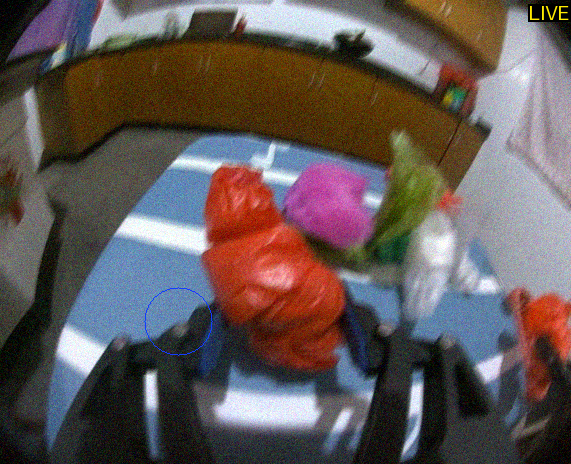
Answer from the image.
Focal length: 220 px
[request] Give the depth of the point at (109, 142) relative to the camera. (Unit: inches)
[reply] 47.3 inches from the camera.
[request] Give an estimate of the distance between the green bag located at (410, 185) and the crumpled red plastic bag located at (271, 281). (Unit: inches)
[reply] 4.7 inches
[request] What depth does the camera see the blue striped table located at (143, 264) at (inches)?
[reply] Maybe 6.2 inches.
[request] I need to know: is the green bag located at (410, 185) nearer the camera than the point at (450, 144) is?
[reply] Yes.
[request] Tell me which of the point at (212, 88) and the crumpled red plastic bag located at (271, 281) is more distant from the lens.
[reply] The point at (212, 88) is the farther one.
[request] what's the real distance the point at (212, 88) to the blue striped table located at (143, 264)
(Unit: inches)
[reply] Around 58.4 inches, point to point.
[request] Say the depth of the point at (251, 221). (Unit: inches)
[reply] Approximately 4.0 inches.
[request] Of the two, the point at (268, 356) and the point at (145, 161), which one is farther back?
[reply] The farther one is the point at (145, 161).
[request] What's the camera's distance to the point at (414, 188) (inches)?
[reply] Estimated at 5.3 inches.
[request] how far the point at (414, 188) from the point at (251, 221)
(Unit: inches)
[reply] 4.6 inches
